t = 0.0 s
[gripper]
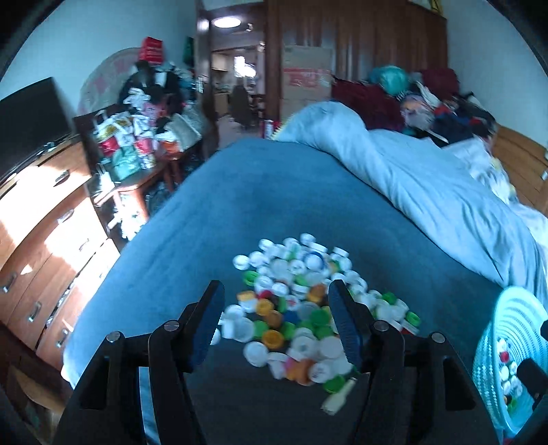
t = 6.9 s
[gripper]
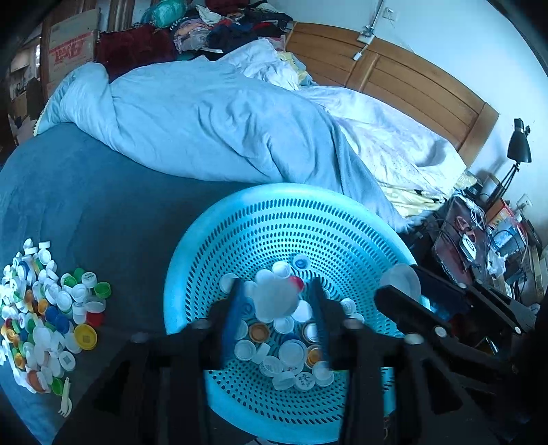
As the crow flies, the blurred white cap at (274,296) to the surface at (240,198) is 198 millimetres.
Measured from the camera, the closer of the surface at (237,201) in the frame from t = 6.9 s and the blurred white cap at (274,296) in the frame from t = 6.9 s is the blurred white cap at (274,296) in the frame from t = 6.9 s.
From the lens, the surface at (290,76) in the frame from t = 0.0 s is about 1328 millimetres away.
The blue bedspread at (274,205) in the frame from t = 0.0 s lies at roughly 622 millimetres from the camera.
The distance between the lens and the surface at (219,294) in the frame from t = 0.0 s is 105 millimetres.
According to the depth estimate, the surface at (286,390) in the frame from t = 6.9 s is 233 millimetres from the camera.
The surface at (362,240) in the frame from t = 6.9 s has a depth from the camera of 348 millimetres.
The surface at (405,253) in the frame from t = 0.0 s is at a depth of 474 millimetres.
